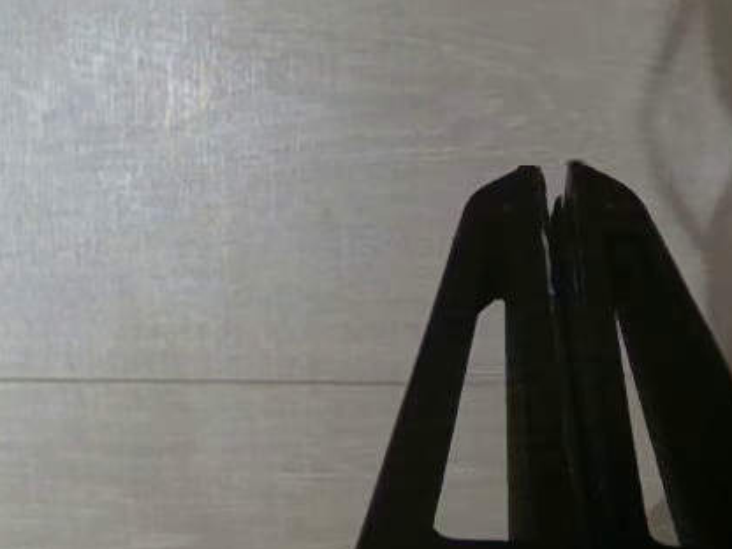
Q: Estimate depth: the point at (x=51, y=468). Report lengths in cm. Leave out the unit.
A: 60.7
Q: what depth is the point at (x=333, y=365) at
Report lengths in cm. Leave out the unit.
A: 58.1
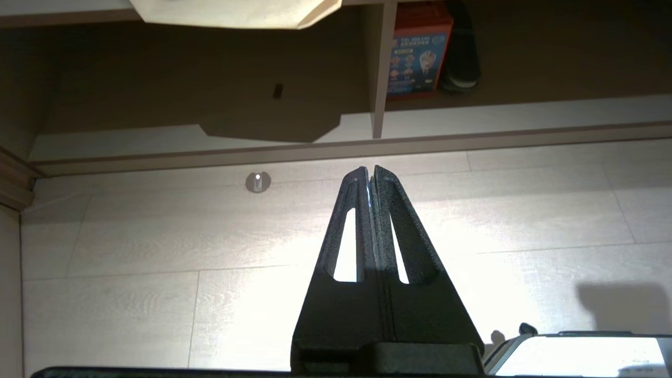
Q: Estimate depth: the point at (x=432, y=150). Report lengths in cm. Leave out the unit.
A: 83.0
Q: what depth is the point at (x=650, y=145) at
Report lengths in cm. Leave out the unit.
A: 81.8
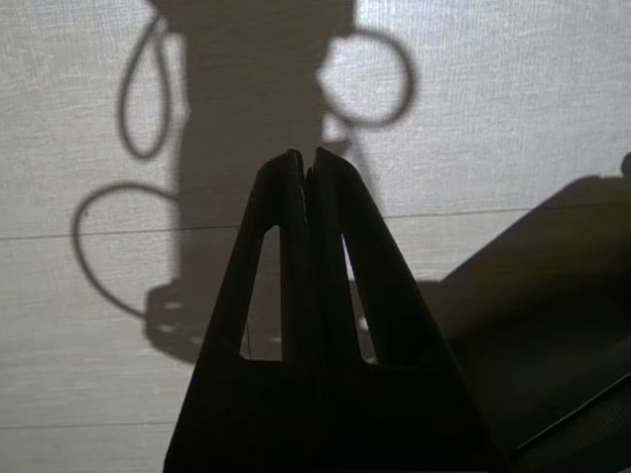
Q: Estimate depth: the point at (x=38, y=456). Report lengths in cm. Leave out the unit.
A: 61.1
Q: what depth is the point at (x=576, y=234) at
Report lengths in cm. Leave out the unit.
A: 53.1
